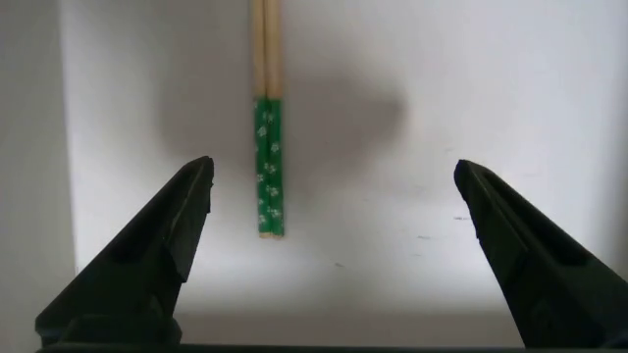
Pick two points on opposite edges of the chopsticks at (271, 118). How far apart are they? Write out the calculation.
Actual size ~ 1.4 cm
Opposite edges: (254, 119), (282, 118)
Apparent size = sqrt((282 - 254)**2 + (119 - 118)**2) = 28 px
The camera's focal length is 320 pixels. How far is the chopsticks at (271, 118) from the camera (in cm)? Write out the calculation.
Depth = focal length * actual size / apparent size = 320 * 1.4 / 28 = 16.0 cm
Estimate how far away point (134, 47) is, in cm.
15.9
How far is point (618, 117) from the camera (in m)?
0.185
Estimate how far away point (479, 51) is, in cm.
17.5
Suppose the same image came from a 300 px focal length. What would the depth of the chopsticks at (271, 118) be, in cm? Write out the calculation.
Depth = focal length * actual size / apparent size = 300 * 1.4 / 28 = 15.0 cm
